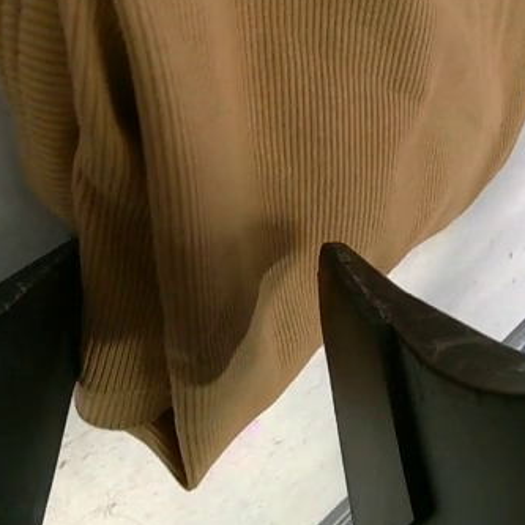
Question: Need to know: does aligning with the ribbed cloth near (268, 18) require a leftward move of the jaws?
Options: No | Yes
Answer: No

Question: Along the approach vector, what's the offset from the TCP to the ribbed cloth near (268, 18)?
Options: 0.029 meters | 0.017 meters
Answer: 0.017 meters

